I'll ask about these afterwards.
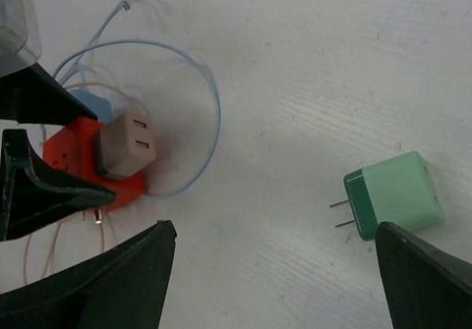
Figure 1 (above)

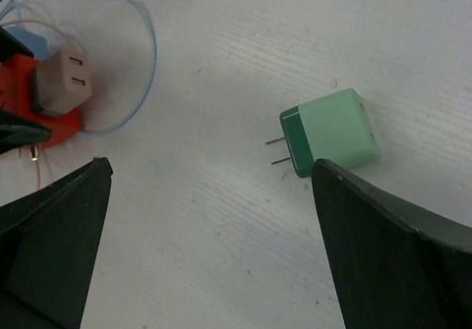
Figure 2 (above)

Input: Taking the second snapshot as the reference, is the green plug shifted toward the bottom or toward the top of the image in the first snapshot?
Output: toward the bottom
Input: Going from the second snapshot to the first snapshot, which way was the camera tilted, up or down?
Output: up
